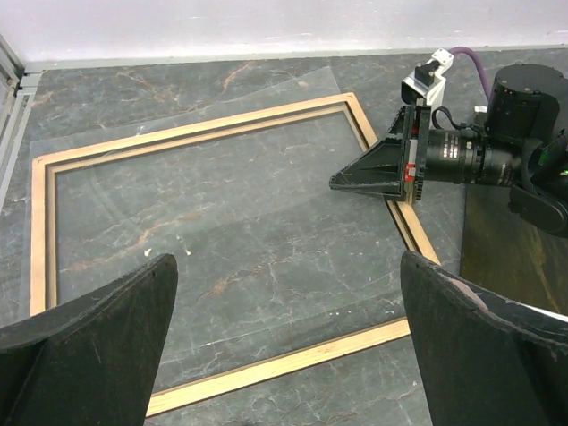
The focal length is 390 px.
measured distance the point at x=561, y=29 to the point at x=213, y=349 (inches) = 29.2
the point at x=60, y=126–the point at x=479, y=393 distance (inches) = 23.7
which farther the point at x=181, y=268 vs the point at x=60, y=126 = point at x=60, y=126
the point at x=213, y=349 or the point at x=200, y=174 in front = point at x=213, y=349
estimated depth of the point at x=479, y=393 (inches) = 3.4
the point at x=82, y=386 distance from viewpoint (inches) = 3.2
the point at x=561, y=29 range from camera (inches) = 25.1
